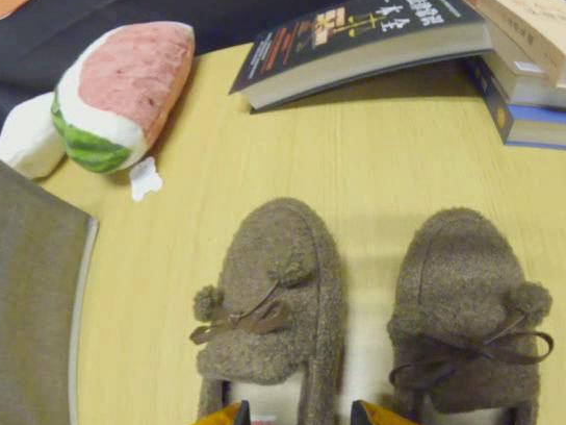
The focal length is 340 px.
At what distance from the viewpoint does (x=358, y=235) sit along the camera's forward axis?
243mm

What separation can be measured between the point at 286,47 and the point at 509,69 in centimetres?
23.3

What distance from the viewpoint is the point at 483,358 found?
11.1cm

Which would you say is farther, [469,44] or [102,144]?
[102,144]

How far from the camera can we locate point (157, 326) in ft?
0.808

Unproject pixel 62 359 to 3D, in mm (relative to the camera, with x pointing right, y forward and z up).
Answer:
(-215, 237, -147)

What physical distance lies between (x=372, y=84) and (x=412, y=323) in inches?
12.04

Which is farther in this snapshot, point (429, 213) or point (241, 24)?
point (241, 24)

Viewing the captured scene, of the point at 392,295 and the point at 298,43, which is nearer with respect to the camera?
the point at 392,295

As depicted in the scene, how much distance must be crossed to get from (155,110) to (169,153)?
0.062m

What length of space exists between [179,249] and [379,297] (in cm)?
17.7

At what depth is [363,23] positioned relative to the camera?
11.34 inches

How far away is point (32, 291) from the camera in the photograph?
0.231m

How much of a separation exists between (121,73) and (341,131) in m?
0.255

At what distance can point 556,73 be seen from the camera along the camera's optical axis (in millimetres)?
175

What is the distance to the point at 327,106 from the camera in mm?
343

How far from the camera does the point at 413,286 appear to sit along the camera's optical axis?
159mm

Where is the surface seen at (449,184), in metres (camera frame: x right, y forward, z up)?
(0.133, 0.247, 0.029)

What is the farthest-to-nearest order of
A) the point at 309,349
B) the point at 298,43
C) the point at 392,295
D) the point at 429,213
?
the point at 298,43 → the point at 429,213 → the point at 392,295 → the point at 309,349

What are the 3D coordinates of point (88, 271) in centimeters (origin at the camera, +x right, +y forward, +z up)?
(-20.8, 30.9, -6.3)

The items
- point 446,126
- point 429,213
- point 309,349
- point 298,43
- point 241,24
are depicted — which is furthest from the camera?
point 241,24

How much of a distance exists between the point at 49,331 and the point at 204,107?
1.123 ft

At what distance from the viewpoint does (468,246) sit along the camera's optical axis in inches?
6.25
